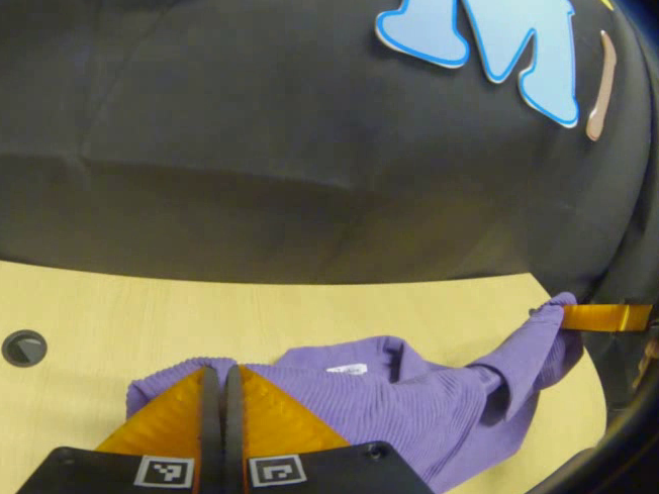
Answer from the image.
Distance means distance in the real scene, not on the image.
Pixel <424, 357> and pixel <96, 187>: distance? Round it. about 0.48 m
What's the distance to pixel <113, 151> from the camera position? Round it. about 0.26 m
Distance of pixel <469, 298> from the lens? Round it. about 0.58 m
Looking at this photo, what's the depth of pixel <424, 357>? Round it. about 0.42 m
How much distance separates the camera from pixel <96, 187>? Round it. about 0.28 m
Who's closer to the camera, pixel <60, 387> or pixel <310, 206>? pixel <60, 387>
